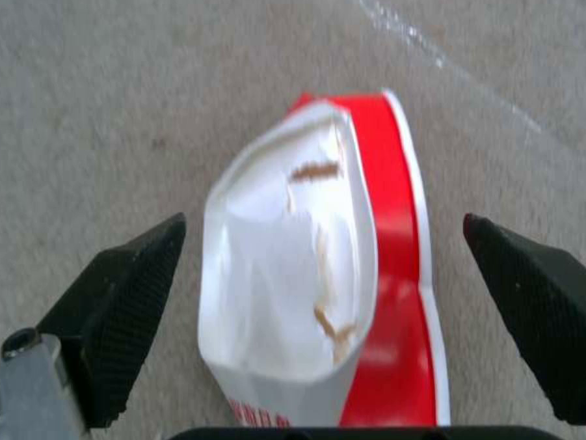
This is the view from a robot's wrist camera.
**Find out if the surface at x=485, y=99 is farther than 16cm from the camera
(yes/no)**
yes

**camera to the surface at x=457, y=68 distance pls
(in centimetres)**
23.8cm

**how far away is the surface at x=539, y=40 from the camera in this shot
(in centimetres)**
26.4cm

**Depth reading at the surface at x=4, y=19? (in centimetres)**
19.9cm

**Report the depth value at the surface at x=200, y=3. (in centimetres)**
21.6cm

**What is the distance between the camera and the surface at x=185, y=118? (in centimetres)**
19.0cm

